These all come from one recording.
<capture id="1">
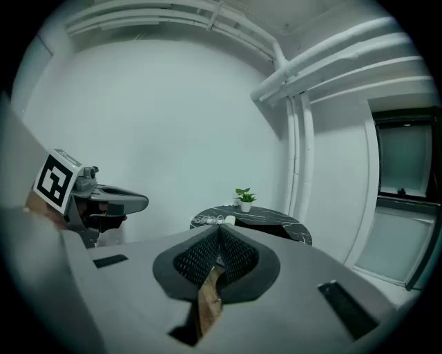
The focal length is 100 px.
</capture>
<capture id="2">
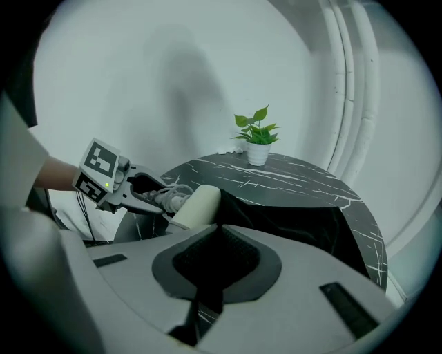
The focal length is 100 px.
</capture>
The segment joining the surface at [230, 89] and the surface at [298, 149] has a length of 28.1 inches.
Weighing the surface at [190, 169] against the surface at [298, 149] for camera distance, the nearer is the surface at [190, 169].
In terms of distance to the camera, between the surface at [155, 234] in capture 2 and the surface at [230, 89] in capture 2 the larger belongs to the surface at [230, 89] in capture 2.
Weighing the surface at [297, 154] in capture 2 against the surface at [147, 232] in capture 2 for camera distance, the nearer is the surface at [147, 232] in capture 2.
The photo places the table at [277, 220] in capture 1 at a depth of 27.7 inches.
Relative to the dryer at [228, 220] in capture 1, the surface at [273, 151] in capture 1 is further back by 25.0 inches.
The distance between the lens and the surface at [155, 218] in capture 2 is 8.8 inches.
